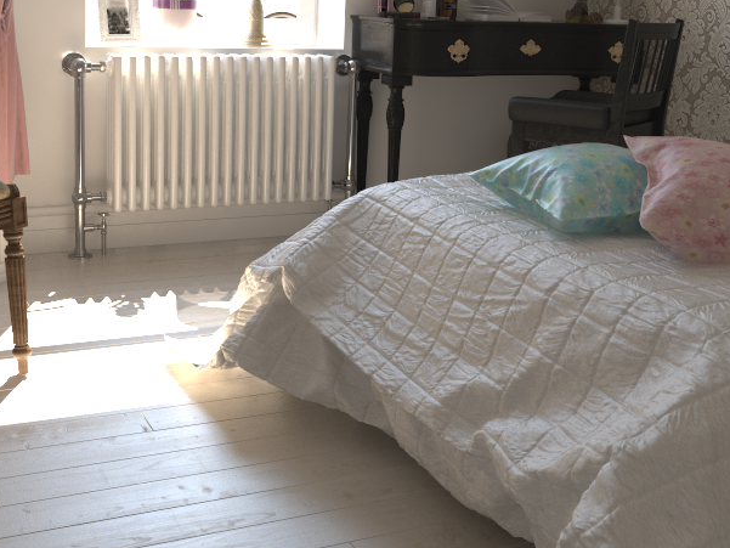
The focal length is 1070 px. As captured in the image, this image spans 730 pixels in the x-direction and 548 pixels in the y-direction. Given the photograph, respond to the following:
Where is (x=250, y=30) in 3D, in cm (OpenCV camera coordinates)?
(-42, -88, 383)

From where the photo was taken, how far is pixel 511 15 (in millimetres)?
3879

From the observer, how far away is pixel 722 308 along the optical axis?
1.47 m

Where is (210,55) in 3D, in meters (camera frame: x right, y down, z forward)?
(-0.53, -0.74, 3.60)

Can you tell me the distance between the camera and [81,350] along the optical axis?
2.72 meters

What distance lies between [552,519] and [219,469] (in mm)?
822

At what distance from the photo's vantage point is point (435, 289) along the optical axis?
77.5 inches

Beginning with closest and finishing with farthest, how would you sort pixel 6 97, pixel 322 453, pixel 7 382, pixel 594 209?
pixel 594 209 < pixel 322 453 < pixel 7 382 < pixel 6 97

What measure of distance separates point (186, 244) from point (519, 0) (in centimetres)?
164

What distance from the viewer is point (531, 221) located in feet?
6.56

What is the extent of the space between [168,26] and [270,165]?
60cm

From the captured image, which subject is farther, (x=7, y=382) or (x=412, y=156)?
(x=412, y=156)

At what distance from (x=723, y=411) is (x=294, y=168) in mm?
2617

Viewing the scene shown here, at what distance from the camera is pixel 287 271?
223cm

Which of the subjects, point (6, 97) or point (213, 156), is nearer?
point (6, 97)

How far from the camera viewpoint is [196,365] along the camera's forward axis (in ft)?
8.09

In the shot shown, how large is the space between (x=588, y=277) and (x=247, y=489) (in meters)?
0.78

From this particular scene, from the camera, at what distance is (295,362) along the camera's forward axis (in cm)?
228

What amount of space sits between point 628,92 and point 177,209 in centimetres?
160

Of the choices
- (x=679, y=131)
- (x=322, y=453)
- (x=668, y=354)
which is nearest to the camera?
(x=668, y=354)

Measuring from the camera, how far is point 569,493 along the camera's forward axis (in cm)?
144

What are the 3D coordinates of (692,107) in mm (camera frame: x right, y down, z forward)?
(1204, -610, 3894)

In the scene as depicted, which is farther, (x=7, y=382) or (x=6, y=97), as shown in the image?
(x=6, y=97)
